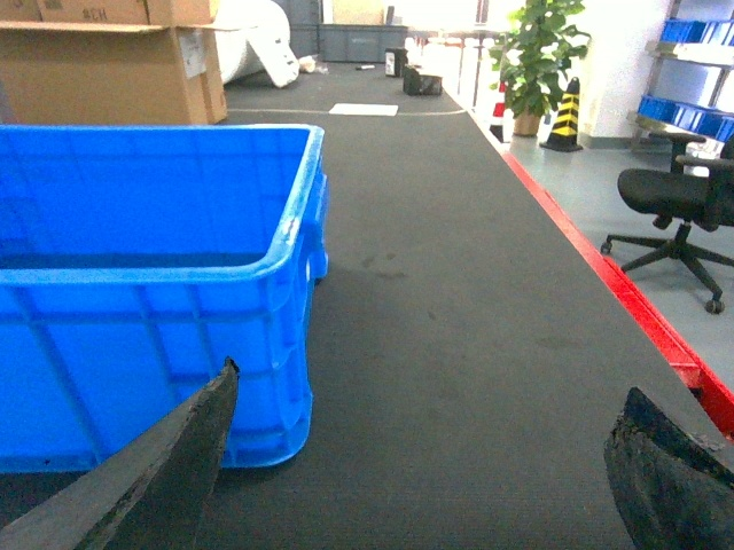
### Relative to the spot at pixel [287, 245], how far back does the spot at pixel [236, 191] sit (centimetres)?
27.7

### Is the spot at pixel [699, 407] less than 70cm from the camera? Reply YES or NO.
YES

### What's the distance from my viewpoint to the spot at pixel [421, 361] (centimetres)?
43.7

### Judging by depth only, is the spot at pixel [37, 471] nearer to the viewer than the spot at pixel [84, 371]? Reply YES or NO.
NO

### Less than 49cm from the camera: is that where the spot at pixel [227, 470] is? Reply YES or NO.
YES

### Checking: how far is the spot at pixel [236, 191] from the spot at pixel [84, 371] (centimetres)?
31.1

